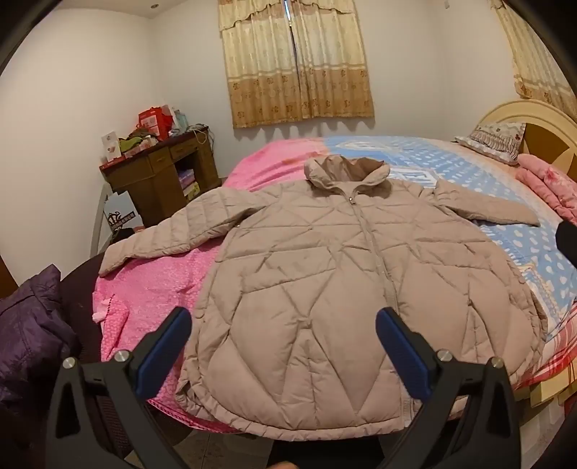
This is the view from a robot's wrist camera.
1. distance camera the surface at (216, 212)
Give it in centimeters. Use a full sentence.
In camera coordinates, the surface at (216, 212) has a depth of 42.3 cm.
2. Pick the nearer of the surface at (314, 282) and the cluttered brown desk. Use a full sentence.
Weighing the surface at (314, 282) against the cluttered brown desk for camera distance, the nearer is the surface at (314, 282).
3. At which pixel can you see the beige quilted puffer coat, and how far away, in centimeters?
(324, 273), 27.5 cm
